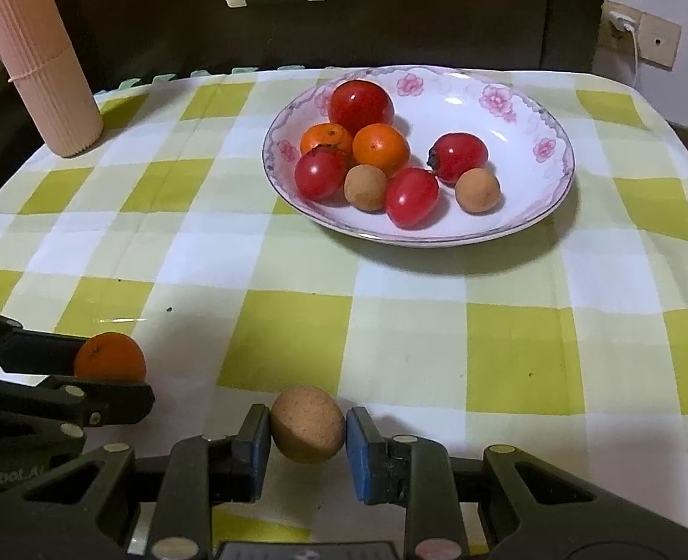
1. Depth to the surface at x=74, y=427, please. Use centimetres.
10.5 centimeters
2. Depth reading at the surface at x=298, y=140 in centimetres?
27.5 centimeters
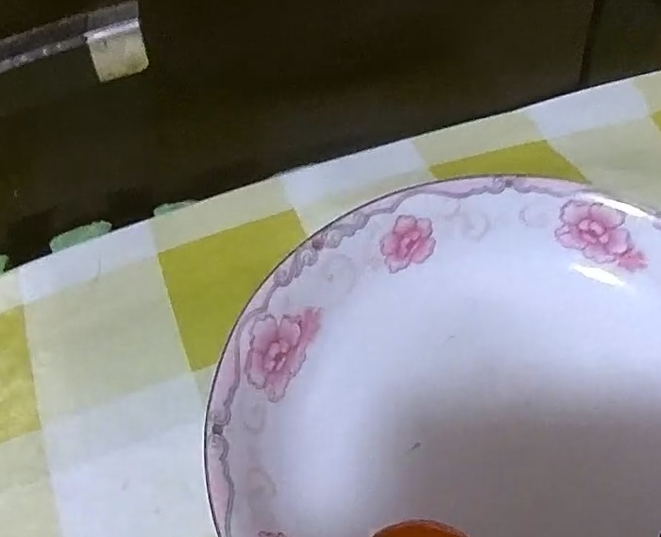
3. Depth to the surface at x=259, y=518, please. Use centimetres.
17.2 centimeters
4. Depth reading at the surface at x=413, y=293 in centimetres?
23.2 centimeters
